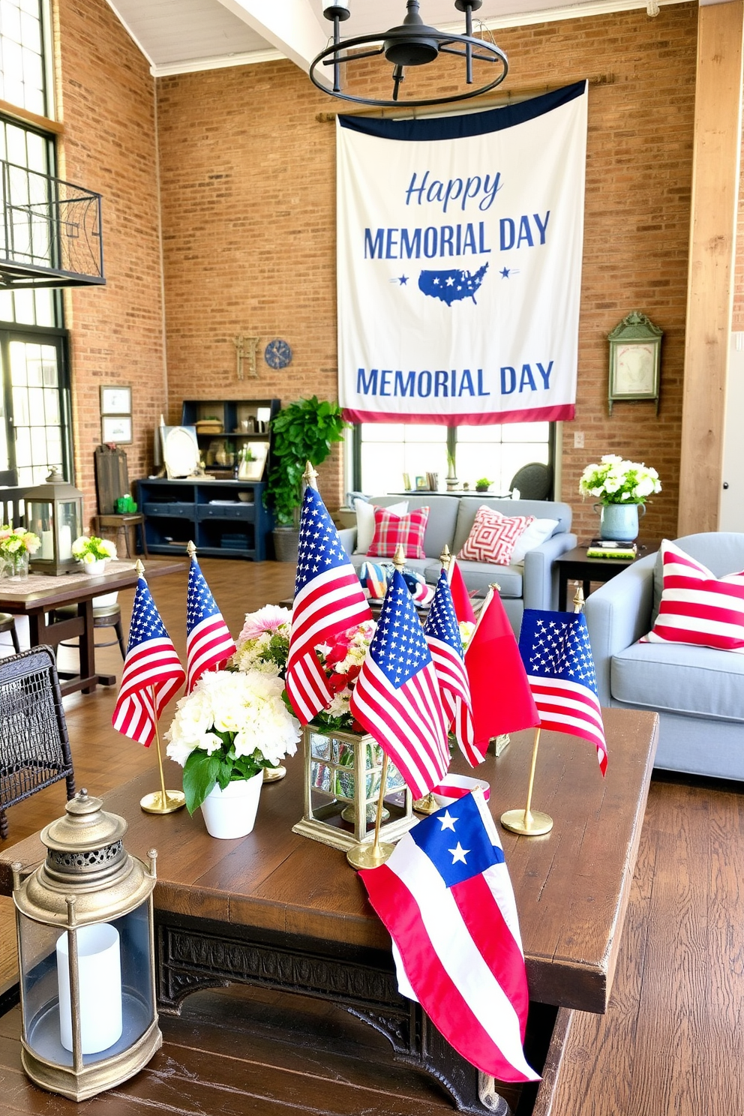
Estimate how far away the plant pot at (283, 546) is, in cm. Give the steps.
Opposite edges: (285, 526), (285, 562)
Real size ~ 36.6 cm
Size in the image = 562 - 526 = 36 px
Focal length ~ 900 px
Depth = focal length * real size / size in the image = 900 * 36.6 / 36 = 915.0 cm
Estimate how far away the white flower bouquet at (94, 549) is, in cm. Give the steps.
Opposite edges: (71, 549), (116, 549)
Real size ~ 23.1 cm
Size in the image = 116 - 71 = 45 px
Depth = focal length * real size / size in the image = 900 * 23.1 / 45 = 462.0 cm
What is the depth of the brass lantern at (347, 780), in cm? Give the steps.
Opposite edges: (345, 731), (345, 851)
Real size ~ 23.3 cm
Size in the image = 851 - 731 = 120 px
Depth = focal length * real size / size in the image = 900 * 23.3 / 120 = 174.8 cm
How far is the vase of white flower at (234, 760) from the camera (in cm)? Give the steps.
Opposite edges: (232, 672), (232, 838)
Real size ~ 30.9 cm
Size in the image = 838 - 672 = 166 px
Depth = focal length * real size / size in the image = 900 * 30.9 / 166 = 167.5 cm
